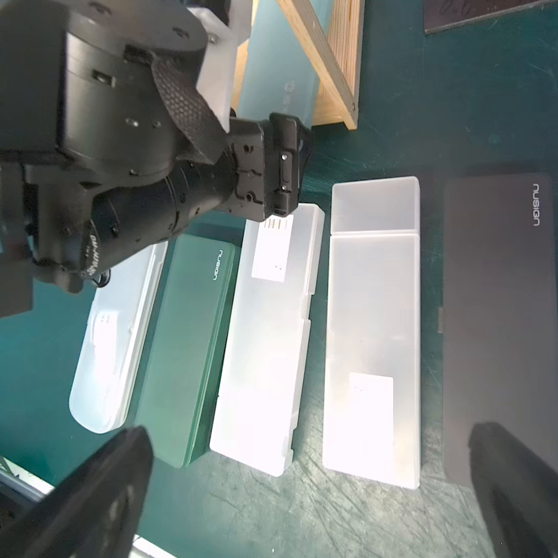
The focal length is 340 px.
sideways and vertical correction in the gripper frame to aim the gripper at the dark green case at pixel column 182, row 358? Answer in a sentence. It's 11.8 centimetres left and 14.0 centimetres down.
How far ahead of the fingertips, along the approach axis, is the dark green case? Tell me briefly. Approx. 19.5 centimetres.
